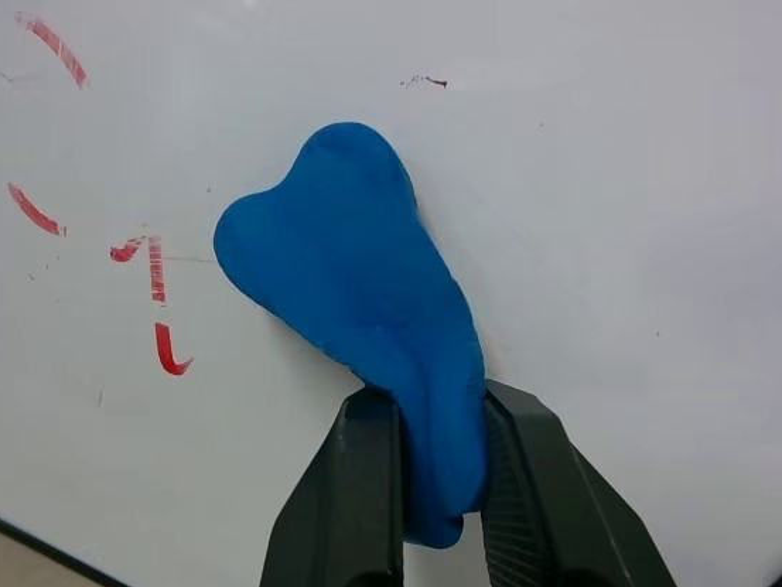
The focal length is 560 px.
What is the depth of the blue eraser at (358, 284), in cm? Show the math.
Actual size ≈ 5.9 cm
Edge pixels: (285, 177), (486, 470)
Apparent size = √((486 − 285)² + (470 − 177)²) = 355 px
Distance = focal length × actual size / apparent size = 560 × 5.9 / 355 = 9.3 cm
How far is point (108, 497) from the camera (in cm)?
13.9
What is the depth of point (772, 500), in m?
0.10
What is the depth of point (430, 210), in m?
0.11
